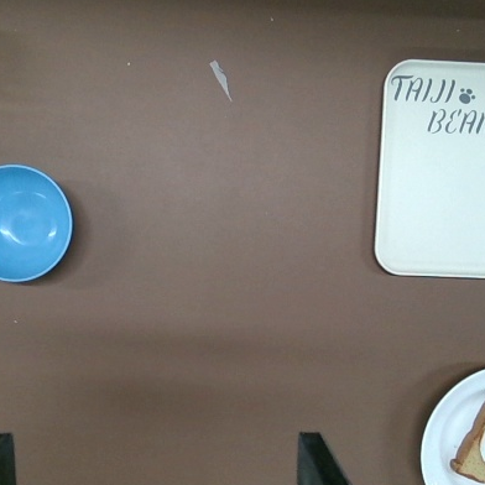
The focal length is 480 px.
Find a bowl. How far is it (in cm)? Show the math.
Position in the image: (12, 213)
Opposite edges: (14, 165), (14, 281)
Span in pixels = 281 − 165 = 116 px
Real span ≈ 13.6 cm
Distance = focal length × real span / span in pixels = 480 × 13.6 / 116 = 56.3 cm
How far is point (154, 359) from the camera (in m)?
0.61
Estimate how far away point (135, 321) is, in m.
0.61
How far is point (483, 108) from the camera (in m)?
0.59
